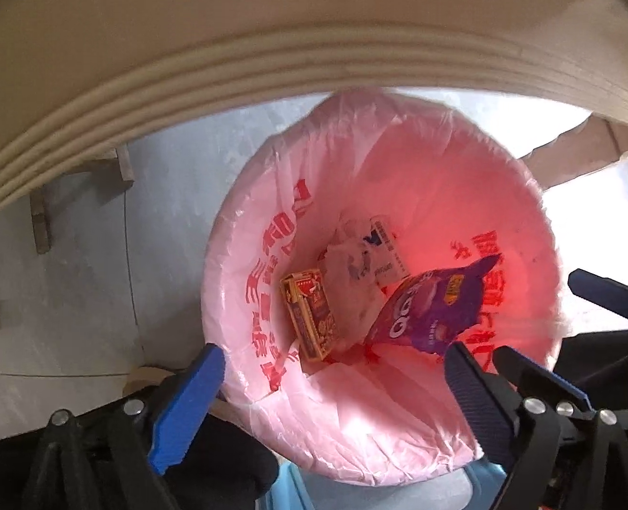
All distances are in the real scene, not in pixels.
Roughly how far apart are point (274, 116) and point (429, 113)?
1.132ft

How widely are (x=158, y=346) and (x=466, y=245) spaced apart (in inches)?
17.55

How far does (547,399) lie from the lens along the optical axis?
7.6 cm

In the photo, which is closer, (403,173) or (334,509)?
(403,173)

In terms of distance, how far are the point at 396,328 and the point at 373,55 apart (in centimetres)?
26.2

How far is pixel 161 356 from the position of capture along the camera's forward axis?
0.400 metres

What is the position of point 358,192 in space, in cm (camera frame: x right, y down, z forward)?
(4.0, -5.8, 26.5)

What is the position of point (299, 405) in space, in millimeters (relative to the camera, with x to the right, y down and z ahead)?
(-11, 99, 178)

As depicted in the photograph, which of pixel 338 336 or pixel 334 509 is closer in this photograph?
pixel 338 336

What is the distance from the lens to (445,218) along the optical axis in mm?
268

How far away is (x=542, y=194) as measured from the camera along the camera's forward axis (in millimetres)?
171

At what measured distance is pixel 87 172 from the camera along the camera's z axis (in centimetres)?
41.4

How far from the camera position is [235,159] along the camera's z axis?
440 millimetres

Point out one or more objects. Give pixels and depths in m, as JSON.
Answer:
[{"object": "purple snack bag", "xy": [433, 316], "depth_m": 0.246}, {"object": "pink bag", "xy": [241, 248], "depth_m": 0.174}, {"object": "playing-card box", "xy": [311, 321], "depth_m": 0.290}, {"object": "small white carton", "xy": [387, 258], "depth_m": 0.355}]

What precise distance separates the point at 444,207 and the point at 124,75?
0.268 m

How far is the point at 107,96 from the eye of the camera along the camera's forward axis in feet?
0.180

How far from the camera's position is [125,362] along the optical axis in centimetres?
39.3

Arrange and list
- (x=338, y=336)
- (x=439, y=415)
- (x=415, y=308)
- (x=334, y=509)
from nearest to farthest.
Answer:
(x=439, y=415) < (x=415, y=308) < (x=338, y=336) < (x=334, y=509)
